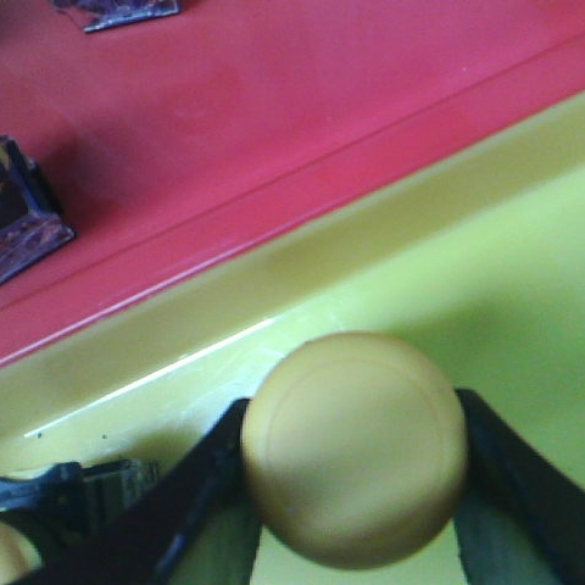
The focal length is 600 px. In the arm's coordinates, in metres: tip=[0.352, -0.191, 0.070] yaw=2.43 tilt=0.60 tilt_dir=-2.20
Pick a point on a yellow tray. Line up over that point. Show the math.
Yellow tray: pixel (572, 244)
Where the gripper would land: (363, 443)
Error right in the image ≈ 0.059 m
Error up in the image ≈ 0.054 m
Image right, in the arm's axes = (cos(yaw), sin(yaw)) = (cos(2.43), sin(2.43)) = (-0.757, 0.653)
Image up, in the arm's axes = (-sin(yaw), cos(yaw)) = (-0.653, -0.757)
Move = error right · image right + error up · image up = 0.059 · (-0.757, 0.653) + 0.054 · (-0.653, -0.757) = (-0.080, -0.002) m
Target = tip + move = (0.352, -0.191) + (-0.080, -0.002) = (0.272, -0.193) m
Distance to move = √((-0.080)² + (-0.002)²) = 0.080 m
Lined up to begin with (within 0.02 m)? 0.080 ≥ 0.02, so no
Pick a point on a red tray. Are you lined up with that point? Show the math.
Red tray: pixel (268, 85)
Where the gripper would land: (363, 443)
Error right in the image ≈ -0.030 m
Error up in the image ≈ 0.109 m
Image right, in the arm's axes = (cos(yaw), sin(yaw)) = (cos(2.43), sin(2.43)) = (-0.757, 0.653)
Image up, in the arm's axes = (-sin(yaw), cos(yaw)) = (-0.653, -0.757)
Move = error right · image right + error up · image up = -0.030 · (-0.757, 0.653) + 0.109 · (-0.653, -0.757) = (-0.048, -0.102) m
Target = tip + move = (0.352, -0.191) + (-0.048, -0.102) = (0.304, -0.293) m
Distance to move = √((-0.048)² + (-0.102)²) = 0.113 m
Lined up (within 0.02 m)? 0.113 ≥ 0.02, so no
